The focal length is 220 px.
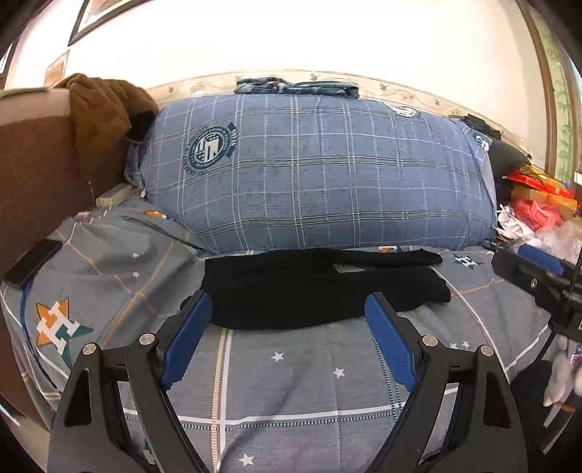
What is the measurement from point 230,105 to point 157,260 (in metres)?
0.464

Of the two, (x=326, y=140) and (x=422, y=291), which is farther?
(x=326, y=140)

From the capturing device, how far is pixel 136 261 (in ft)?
1.151

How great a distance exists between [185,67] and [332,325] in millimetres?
1039

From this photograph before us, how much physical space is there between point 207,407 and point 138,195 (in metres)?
0.599

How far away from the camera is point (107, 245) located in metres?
0.318

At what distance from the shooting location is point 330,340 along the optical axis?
0.303m

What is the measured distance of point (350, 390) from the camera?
0.227 m

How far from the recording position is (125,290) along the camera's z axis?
29.7cm

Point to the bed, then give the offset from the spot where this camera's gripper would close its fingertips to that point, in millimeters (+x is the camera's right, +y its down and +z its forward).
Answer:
(291, 381), offset (4, 148, 112)

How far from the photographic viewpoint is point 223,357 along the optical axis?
0.276 meters

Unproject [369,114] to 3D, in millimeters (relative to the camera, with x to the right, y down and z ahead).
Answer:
(242, -368, 567)

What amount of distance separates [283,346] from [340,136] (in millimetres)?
532

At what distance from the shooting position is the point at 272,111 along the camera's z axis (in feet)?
1.809

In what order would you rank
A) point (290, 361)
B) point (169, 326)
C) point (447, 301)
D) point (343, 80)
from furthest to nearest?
point (343, 80) → point (447, 301) → point (290, 361) → point (169, 326)

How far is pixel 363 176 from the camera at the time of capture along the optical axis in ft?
1.877

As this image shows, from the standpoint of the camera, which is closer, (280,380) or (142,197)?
(280,380)

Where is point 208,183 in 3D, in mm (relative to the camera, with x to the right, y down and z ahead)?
(-211, -143, 554)
